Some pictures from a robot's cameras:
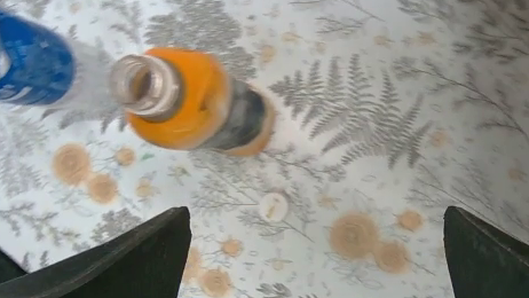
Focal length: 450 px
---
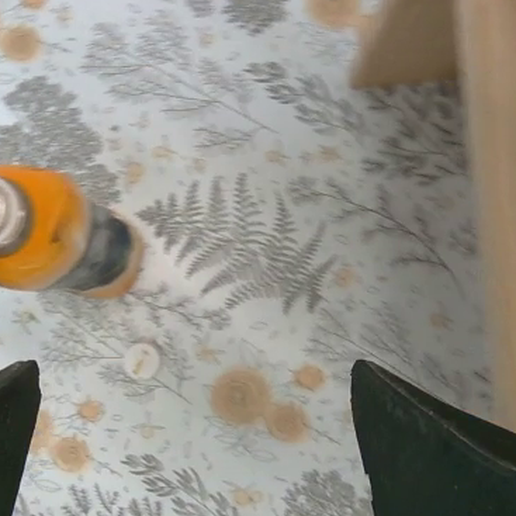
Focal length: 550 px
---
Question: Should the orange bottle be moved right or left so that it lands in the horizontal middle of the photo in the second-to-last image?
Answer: right

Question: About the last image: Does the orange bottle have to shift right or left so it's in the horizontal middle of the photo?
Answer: right

